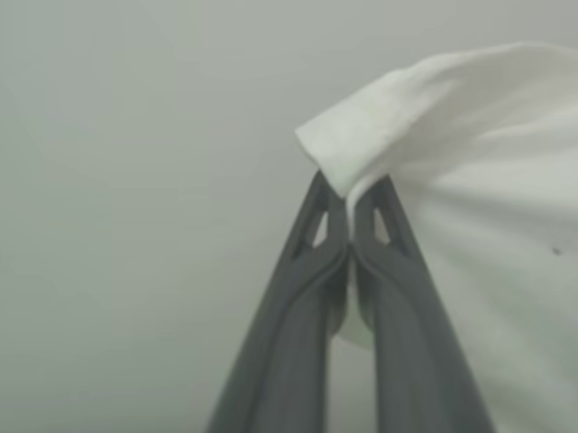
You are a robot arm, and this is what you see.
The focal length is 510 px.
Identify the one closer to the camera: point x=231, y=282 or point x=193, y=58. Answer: point x=193, y=58
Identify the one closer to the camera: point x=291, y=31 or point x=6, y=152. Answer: point x=291, y=31
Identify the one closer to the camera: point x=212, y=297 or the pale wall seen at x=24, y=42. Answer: the pale wall seen at x=24, y=42
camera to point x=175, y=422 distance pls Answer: about 24.2 inches
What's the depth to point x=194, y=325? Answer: about 21.9 inches
